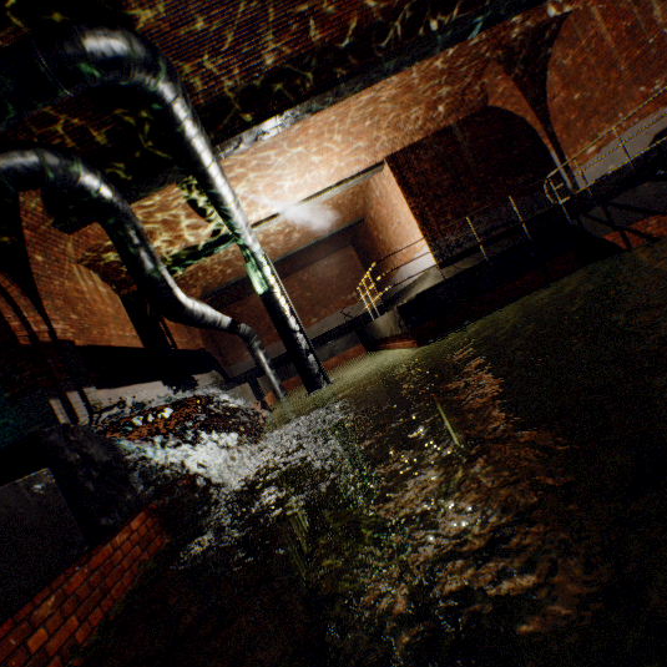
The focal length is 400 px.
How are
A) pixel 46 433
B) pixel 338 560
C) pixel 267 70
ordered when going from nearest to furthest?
pixel 46 433 < pixel 267 70 < pixel 338 560

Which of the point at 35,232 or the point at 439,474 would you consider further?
the point at 439,474

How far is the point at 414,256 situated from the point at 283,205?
494 cm

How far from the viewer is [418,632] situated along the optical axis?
6.38 m

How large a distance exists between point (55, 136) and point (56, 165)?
3.69ft

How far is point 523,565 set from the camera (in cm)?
720

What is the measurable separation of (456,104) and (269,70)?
7.46 m

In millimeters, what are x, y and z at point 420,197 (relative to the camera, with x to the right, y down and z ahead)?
(2744, -4261, 13061)

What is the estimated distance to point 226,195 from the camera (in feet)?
30.7

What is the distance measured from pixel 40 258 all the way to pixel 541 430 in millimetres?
11935

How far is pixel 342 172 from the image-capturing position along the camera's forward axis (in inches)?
500

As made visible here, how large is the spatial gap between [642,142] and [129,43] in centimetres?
1179

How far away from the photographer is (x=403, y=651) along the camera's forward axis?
6049 millimetres

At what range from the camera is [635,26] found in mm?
9736

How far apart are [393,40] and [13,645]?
9.73 meters

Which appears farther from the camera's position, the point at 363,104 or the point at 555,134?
the point at 555,134

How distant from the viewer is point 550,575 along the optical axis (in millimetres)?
6794

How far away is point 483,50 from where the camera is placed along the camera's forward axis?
10.5 m

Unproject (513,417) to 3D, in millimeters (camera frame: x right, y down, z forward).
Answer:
(4687, 2219, 10543)

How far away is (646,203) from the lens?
8.62 meters

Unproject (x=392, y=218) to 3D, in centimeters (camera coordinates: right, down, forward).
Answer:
(211, -412, 1490)

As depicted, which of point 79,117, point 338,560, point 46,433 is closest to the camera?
point 46,433

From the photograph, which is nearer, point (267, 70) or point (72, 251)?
point (267, 70)
